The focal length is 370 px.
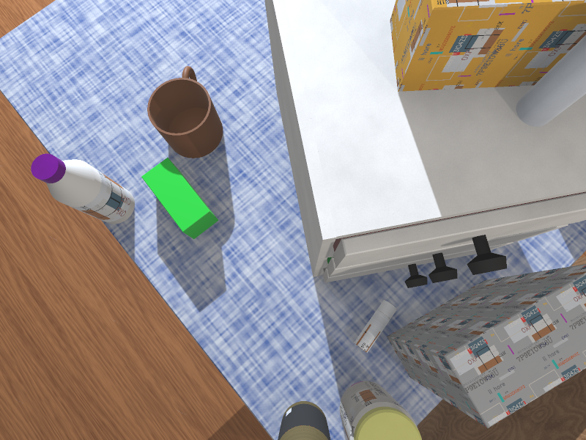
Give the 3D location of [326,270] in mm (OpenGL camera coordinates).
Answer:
(40, -60, -439)

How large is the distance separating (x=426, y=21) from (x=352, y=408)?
1.208ft

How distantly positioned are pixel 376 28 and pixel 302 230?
308 millimetres

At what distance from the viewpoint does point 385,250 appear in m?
0.262

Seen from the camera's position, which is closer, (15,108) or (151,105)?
(151,105)

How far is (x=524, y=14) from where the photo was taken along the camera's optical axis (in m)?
0.196

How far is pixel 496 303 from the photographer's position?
358 mm

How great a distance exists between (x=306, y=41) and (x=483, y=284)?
0.388 metres

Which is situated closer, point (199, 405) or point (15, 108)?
point (15, 108)

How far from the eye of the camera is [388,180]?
24.9cm

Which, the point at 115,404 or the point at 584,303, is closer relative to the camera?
the point at 584,303

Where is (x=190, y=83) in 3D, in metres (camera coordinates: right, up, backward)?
(-0.144, 0.191, -0.520)

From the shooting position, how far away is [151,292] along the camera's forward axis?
48.36 inches

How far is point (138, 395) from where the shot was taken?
115.5cm

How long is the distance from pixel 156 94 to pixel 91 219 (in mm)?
951

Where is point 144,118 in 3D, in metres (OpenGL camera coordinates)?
(-0.235, 0.161, -0.586)

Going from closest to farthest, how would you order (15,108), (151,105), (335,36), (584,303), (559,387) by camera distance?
(335,36) < (584,303) < (151,105) < (15,108) < (559,387)

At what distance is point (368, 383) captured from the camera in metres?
0.467

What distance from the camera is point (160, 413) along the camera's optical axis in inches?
44.91

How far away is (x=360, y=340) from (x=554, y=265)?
29.3 centimetres

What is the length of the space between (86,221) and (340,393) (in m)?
1.148

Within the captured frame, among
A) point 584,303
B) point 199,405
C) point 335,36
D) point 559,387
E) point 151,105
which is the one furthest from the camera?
point 199,405

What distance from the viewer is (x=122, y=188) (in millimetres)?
526
